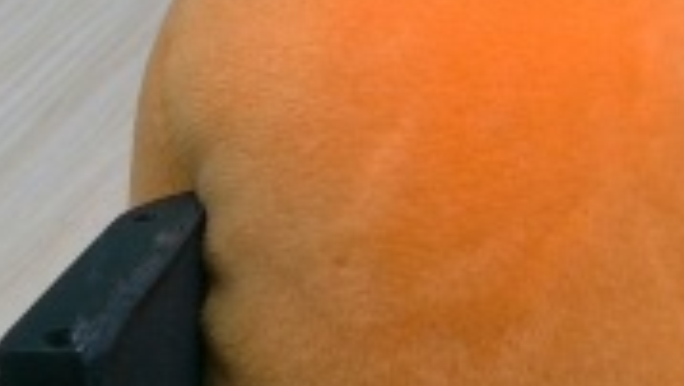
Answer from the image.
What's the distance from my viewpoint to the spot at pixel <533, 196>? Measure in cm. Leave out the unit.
7.7

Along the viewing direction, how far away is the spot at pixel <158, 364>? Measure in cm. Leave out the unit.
7.5

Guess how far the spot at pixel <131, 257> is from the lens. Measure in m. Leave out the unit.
0.077

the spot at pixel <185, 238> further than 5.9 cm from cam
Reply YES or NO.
YES

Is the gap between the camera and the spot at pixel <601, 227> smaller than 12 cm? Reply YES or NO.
YES

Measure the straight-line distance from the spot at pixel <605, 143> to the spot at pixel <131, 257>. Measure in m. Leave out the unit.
0.046

